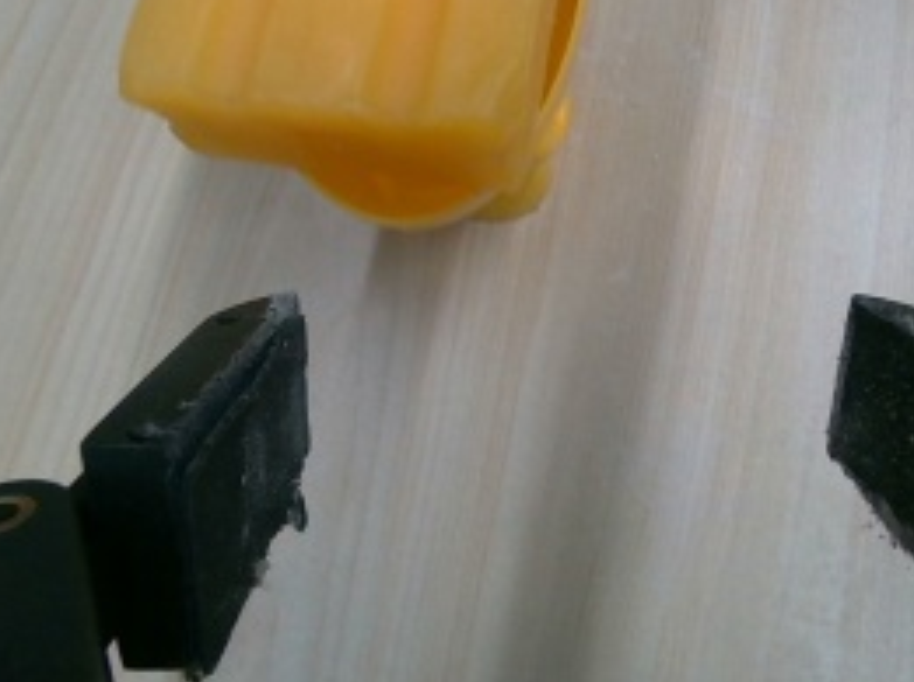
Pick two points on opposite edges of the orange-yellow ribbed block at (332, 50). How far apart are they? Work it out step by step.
True size ~ 8.2 cm
Opposite edges: (124, 50), (569, 50)
Size in the image = 569 - 124 = 445 px
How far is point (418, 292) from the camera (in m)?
0.204
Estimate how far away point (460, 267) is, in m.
0.204
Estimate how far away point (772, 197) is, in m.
0.199
